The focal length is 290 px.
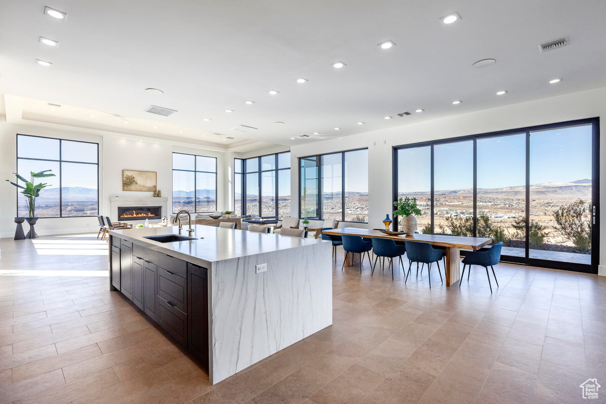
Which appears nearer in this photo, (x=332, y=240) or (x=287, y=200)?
(x=332, y=240)

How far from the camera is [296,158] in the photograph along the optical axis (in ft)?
34.3

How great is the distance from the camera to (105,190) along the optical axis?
1098 cm

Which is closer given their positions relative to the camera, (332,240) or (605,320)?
(605,320)

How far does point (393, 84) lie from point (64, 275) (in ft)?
20.6

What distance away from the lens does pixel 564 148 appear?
5547 millimetres

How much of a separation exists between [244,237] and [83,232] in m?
10.3

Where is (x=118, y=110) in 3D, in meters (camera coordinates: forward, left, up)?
(6.22, 3.89, 1.93)

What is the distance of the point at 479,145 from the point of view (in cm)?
650

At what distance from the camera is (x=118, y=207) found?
36.8 ft

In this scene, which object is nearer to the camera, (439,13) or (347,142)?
(439,13)

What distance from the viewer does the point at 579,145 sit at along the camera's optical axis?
5.41 m

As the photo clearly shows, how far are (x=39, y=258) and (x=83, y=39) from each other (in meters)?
5.26

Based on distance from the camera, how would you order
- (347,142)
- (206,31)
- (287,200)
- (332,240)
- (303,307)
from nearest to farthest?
1. (303,307)
2. (206,31)
3. (332,240)
4. (347,142)
5. (287,200)

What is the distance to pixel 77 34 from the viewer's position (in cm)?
328

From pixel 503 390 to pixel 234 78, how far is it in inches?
186

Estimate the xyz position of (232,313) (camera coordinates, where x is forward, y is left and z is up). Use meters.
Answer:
(2.16, 0.52, -0.82)

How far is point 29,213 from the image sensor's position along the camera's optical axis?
9453 millimetres

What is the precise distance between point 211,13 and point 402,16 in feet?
6.30

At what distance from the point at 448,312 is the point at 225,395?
263cm

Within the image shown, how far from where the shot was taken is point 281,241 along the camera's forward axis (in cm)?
303

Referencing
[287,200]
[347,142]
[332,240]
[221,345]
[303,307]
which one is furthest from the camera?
[287,200]

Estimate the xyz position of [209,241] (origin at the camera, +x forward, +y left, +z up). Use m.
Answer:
(3.13, 0.99, -0.42)
